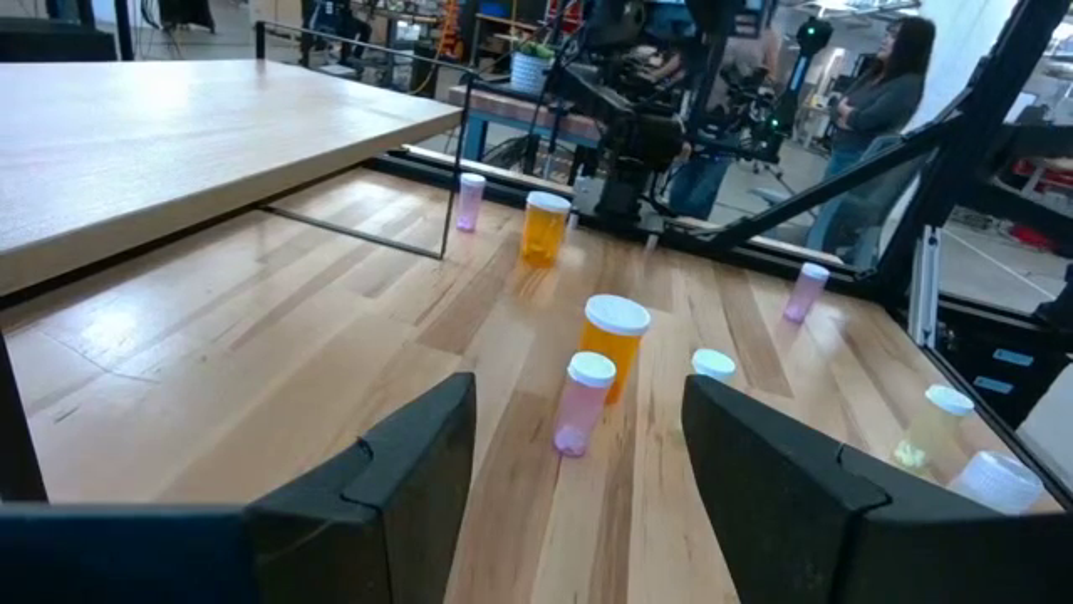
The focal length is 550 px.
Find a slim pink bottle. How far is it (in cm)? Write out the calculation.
Position in the image: (471, 195)
Endpoints: (467, 231), (473, 176)
Span in the image = √((473 - 467)² + (231 - 176)²) = 55 px
True span ≈ 6.4 cm
Depth = focal length × true span / span in the image = 550 × 6.4 / 55 = 64.0 cm
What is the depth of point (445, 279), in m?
0.507
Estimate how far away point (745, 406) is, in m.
0.089
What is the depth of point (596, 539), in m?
0.283
